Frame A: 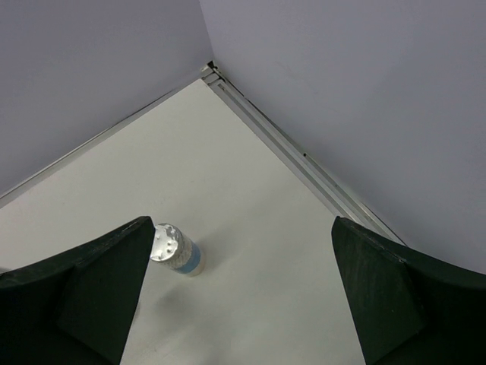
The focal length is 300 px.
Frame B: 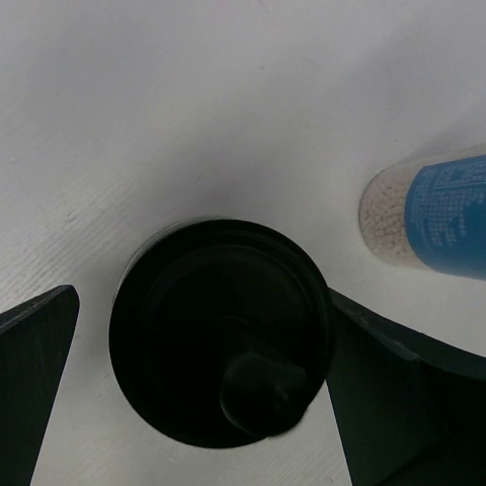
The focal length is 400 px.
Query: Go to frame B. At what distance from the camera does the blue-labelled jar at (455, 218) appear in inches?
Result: 5.9 inches.
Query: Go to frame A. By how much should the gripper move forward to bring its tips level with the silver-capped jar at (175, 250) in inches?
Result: 4.9 inches.
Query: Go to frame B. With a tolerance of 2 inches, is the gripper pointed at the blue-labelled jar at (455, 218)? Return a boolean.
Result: False
